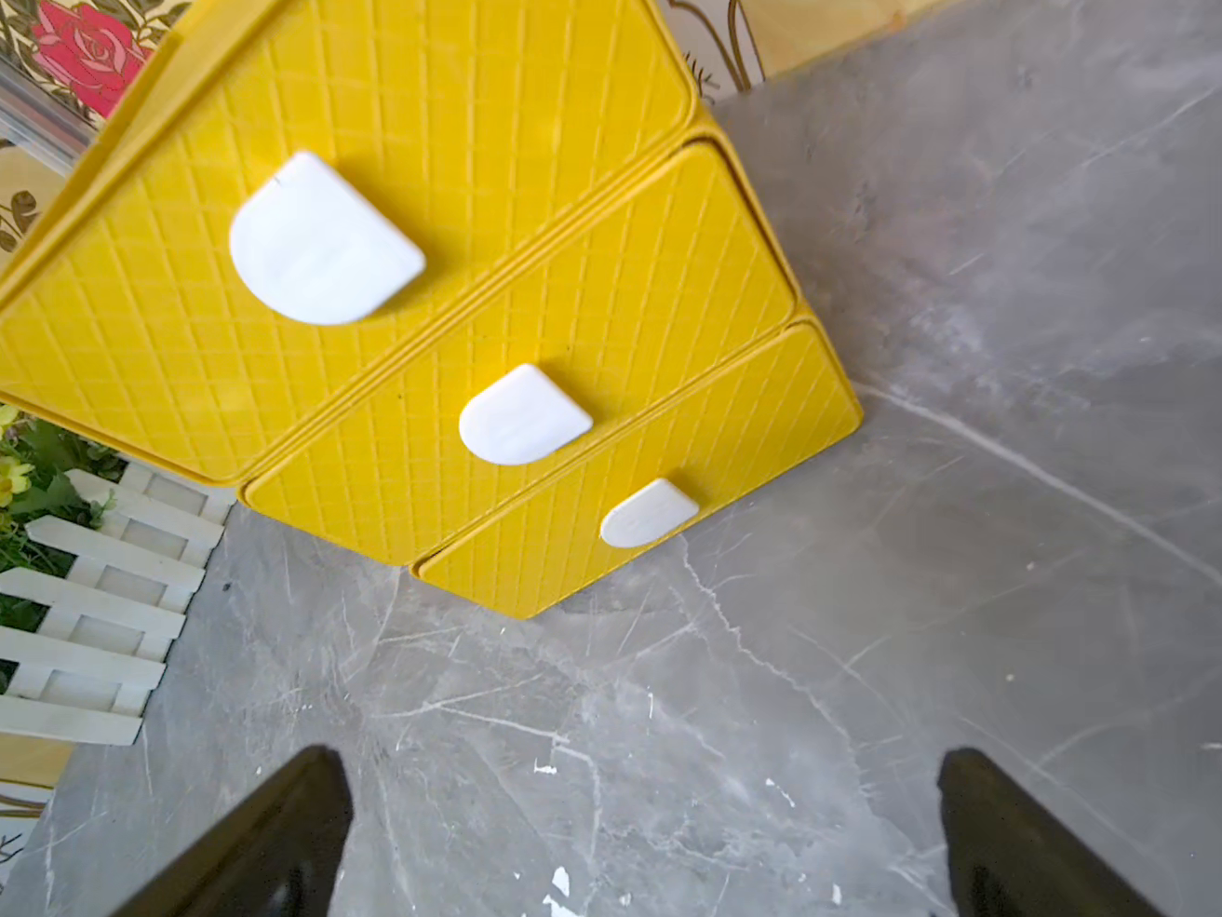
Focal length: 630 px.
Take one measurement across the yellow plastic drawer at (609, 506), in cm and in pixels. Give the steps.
Physical size ≈ 18.0 cm
Endpoints: (462, 596), (838, 368)
Size in pixels = √((838 - 462)² + (596 - 368)²) = 440 px
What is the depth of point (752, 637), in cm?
24.5
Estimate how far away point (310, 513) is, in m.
0.222
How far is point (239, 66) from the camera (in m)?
0.128
